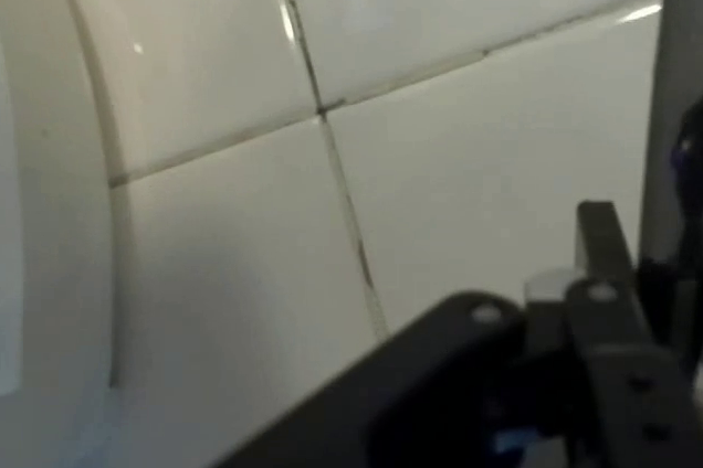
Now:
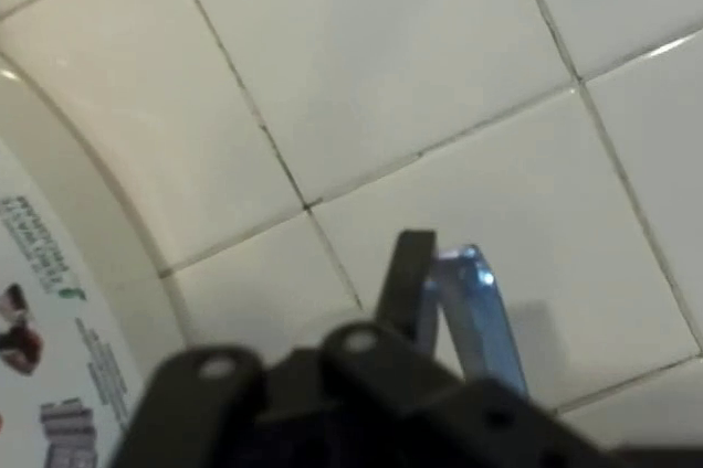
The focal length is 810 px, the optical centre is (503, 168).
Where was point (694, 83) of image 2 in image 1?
out of view
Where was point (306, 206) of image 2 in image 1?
[321, 110]
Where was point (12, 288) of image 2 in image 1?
out of view
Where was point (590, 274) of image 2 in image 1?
hidden
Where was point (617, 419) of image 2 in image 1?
out of view
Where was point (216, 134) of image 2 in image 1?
[232, 4]
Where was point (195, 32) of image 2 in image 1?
out of view
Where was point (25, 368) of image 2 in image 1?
out of view
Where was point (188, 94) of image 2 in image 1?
out of view
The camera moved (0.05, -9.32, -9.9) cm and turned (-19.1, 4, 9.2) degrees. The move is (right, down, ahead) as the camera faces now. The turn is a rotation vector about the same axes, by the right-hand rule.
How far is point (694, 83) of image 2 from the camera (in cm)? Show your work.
Match in image 1: out of view, so can't triangulate
Estimated depth ≈ 27.8 cm
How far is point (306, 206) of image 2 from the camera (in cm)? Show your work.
Match in image 1: (321, 110)
Lens distortion: small
With the camera's turn undone = (321, 110) rotated by (19.1, -4, -9.2) degrees = (212, -143)
Shift in y = -143 − 206 = -349 px
Pixels from centre = -143 − 168 = -311 px
Depth = (focal length × move down − pixels from centre × move ahead) / shift = (810 × (-9.32) − (-311) × (-9.9)) / (-349) = (-7549.2 − 3078.9) / (-349) = -10628.1 / (-349) = 30.5 cm
